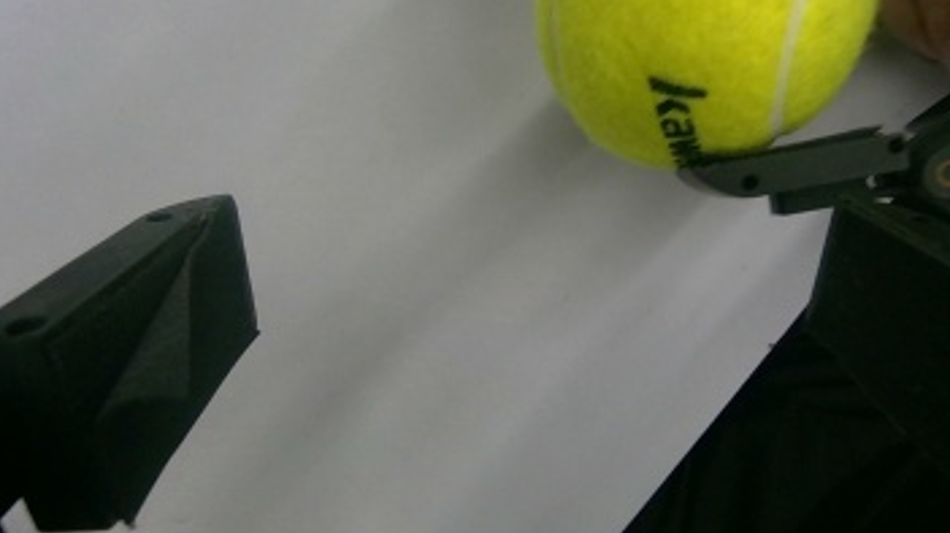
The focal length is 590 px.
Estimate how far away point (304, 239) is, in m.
0.17
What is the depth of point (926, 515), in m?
0.24
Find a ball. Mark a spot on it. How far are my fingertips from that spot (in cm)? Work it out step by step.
Where the fingertips would meet: at (532, 229), depth ≈ 10.8 cm
Ball: at (705, 39), depth ≈ 10.4 cm
Ahead = object depth - fingertip depth = 10.4 - 10.8 = -0.4 cm
Right of the fingertips ≈ 3.0 cm
Down from the fingertips ≈ -3.4 cm
Total distance = √(ahead² + right² + down²) = √((-0.4)² + 3.0² + (-3.4)²) = 4.6 cm
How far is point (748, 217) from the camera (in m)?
0.21
